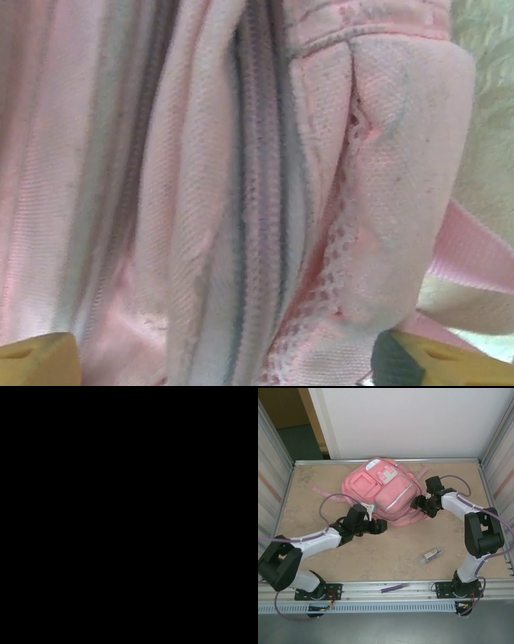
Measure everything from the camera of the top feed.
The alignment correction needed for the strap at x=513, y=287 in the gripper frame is 7.2 cm right and 0.4 cm up.
